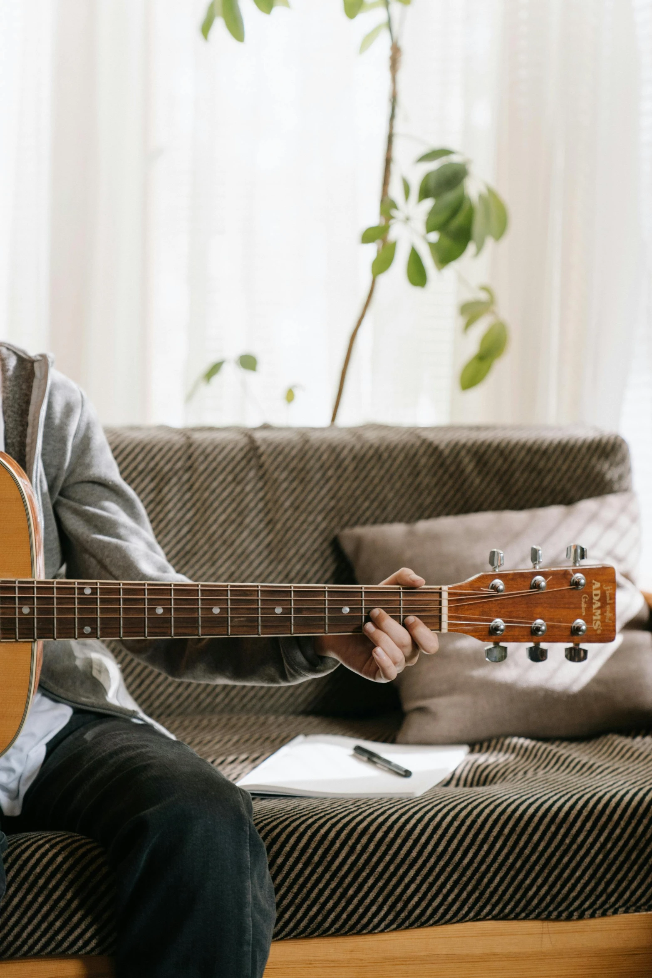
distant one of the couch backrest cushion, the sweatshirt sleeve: couch backrest cushion
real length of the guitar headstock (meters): 0.17
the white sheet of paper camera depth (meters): 1.54
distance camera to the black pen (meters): 1.56
